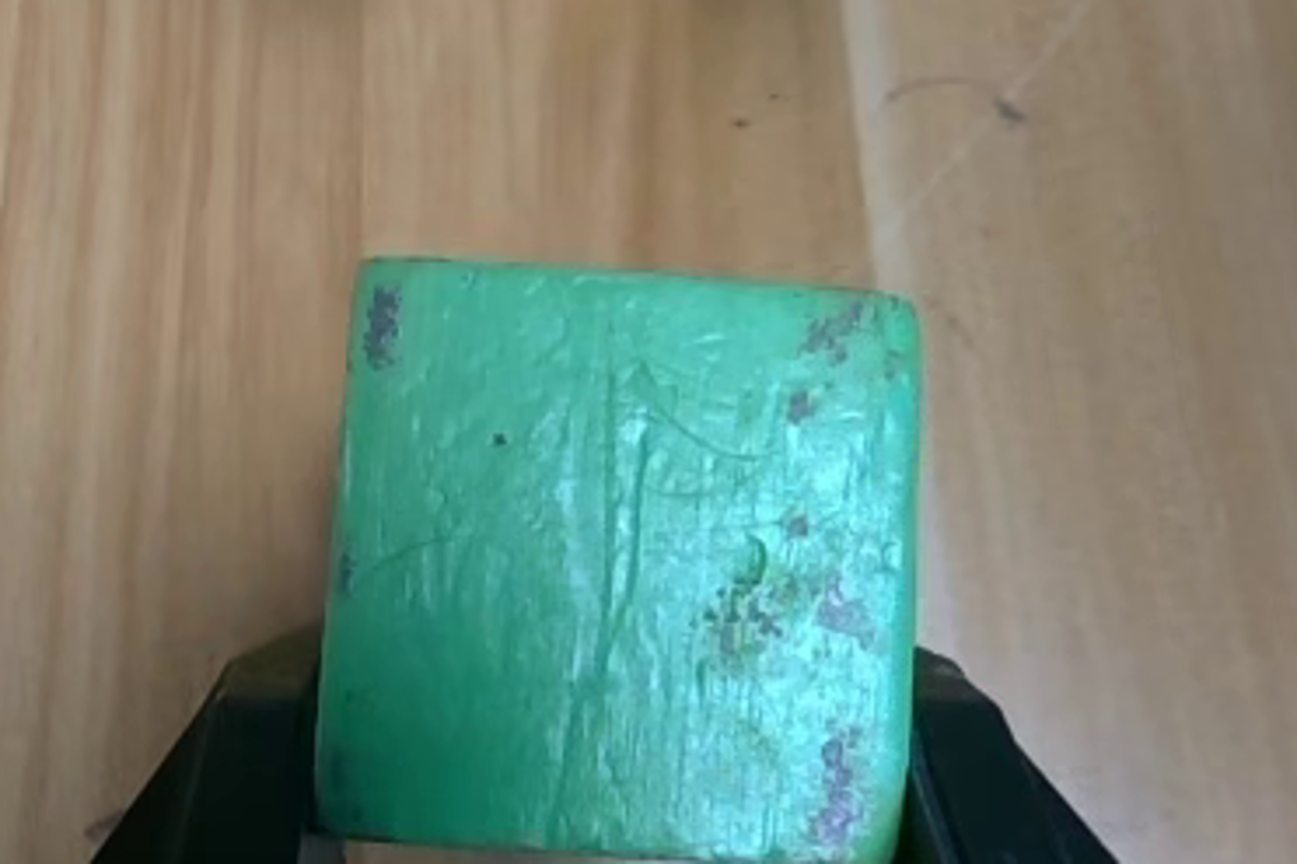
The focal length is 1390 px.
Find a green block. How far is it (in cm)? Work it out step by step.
Position in the image: (620, 617)
Opposite edges: (333, 546), (912, 582)
Size in the image = √((912 − 333)² + (582 − 546)²) = 580 px
Physical size ≈ 3.8 cm
Depth = focal length × physical size ÷ size in the image = 1390 × 3.8 ÷ 580 = 9.1 cm
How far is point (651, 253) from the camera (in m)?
0.215
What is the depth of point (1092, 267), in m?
0.213
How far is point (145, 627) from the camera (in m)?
0.199
